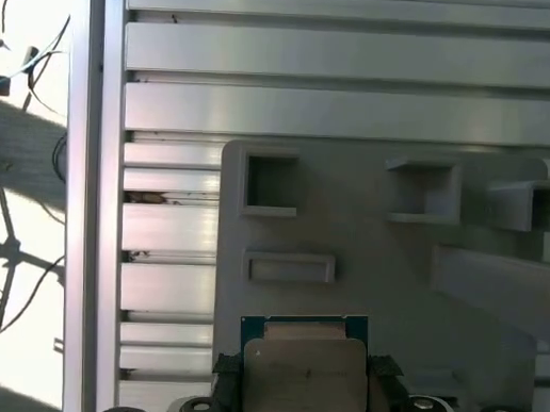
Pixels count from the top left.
Question: Guess how far the point at (63, 22) is from the lens. Answer in centimeters.
Answer: around 110.4 cm

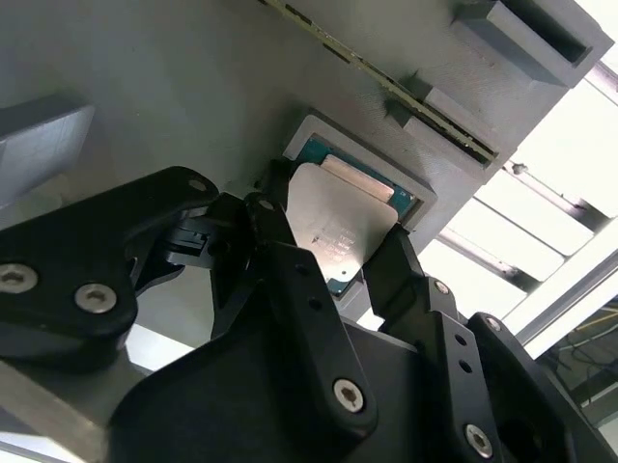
Question: Guess how far the point at (440, 370) is from the lens. Answer in centimeters.
Answer: around 8.0 cm

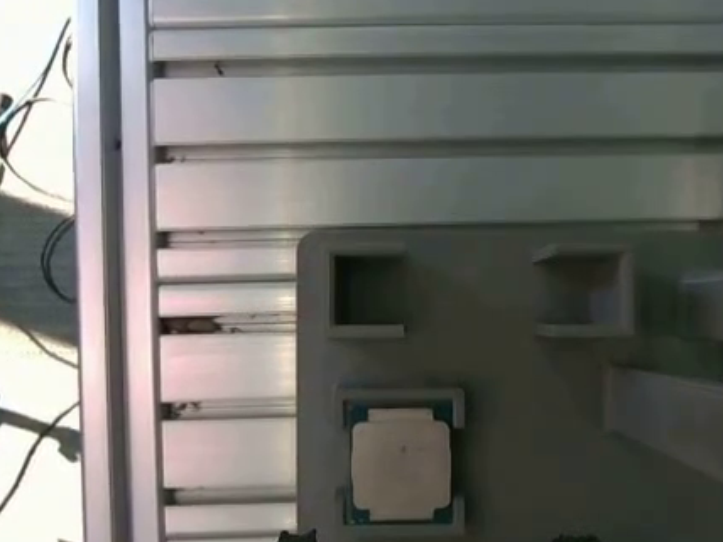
Question: Guess how far the point at (34, 277) is from the lens. Answer in centimeters.
Answer: around 116.4 cm

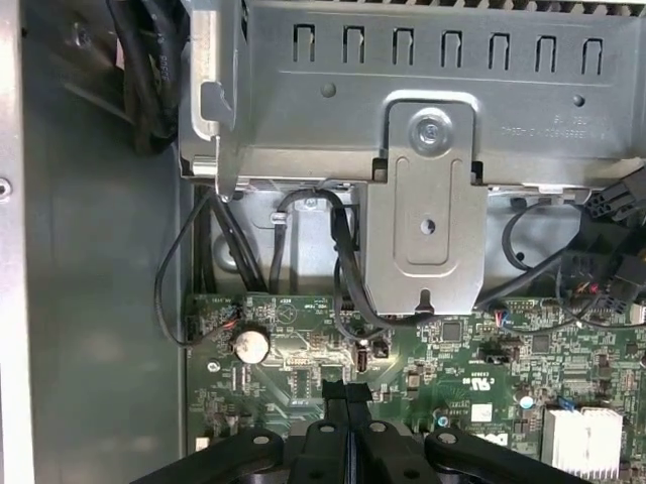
Question: Guess how far the point at (224, 291) is from the lens. Answer in centimeters.
Answer: around 25.8 cm

